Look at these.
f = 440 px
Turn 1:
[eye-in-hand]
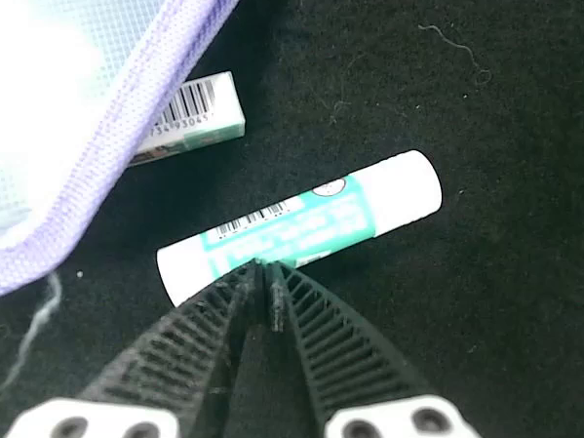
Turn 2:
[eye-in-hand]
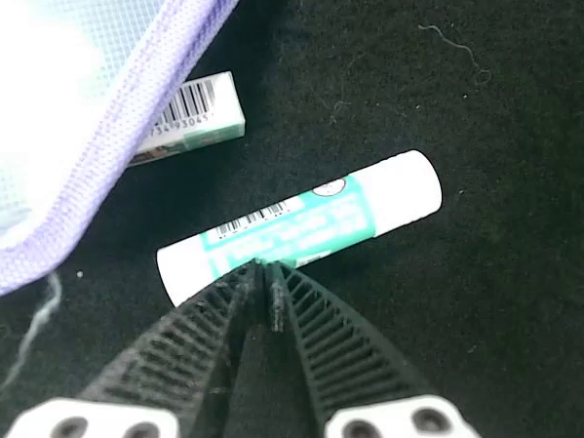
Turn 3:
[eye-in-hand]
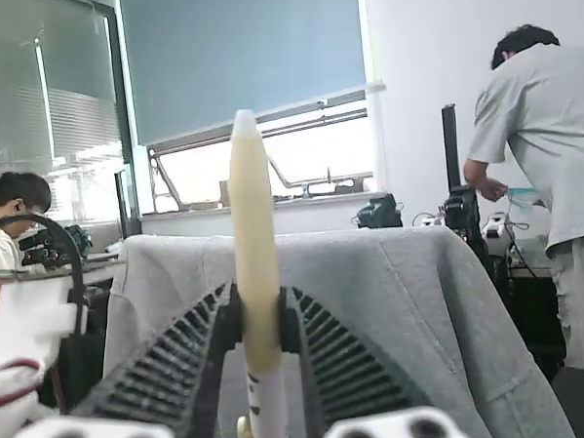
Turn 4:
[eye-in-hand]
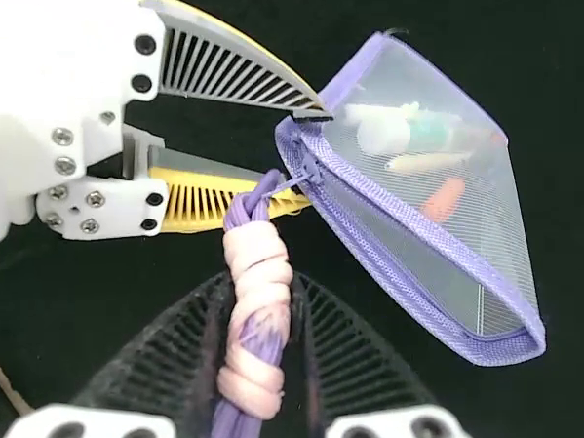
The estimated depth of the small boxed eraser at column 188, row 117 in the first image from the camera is 14.6 centimeters.
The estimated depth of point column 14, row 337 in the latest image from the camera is 26.5 centimeters.
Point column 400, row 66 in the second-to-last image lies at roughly 195.8 centimeters from the camera.
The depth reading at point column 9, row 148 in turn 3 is 252.8 centimeters.
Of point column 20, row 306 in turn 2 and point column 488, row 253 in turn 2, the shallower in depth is point column 20, row 306 in turn 2.
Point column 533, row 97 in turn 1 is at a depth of 16.9 centimeters.
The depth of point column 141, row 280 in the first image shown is 15.4 centimeters.
